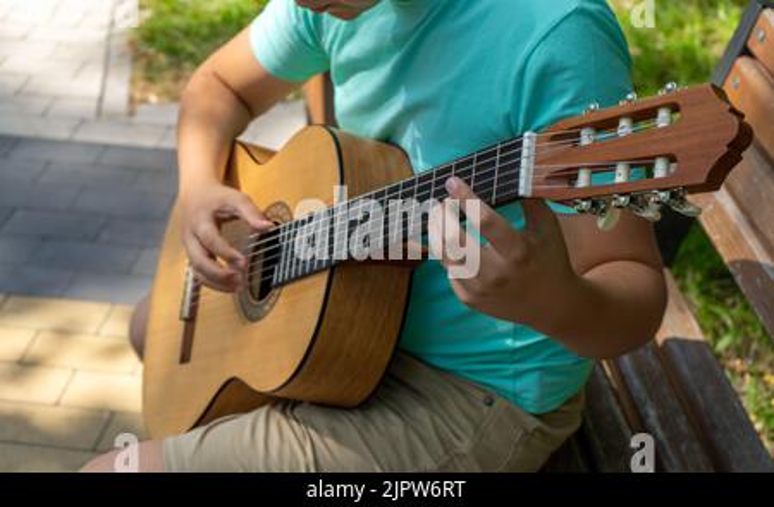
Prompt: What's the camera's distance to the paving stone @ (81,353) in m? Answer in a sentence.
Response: That's 2.63 metres.

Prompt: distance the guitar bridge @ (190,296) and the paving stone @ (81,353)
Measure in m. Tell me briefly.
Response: ~0.53 metres

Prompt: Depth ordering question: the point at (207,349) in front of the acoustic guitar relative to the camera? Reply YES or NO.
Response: NO

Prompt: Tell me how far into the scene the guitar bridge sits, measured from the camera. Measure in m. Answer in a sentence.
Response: It's about 2.18 metres away.

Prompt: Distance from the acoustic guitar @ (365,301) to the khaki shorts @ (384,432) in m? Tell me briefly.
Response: About 0.18 metres apart.

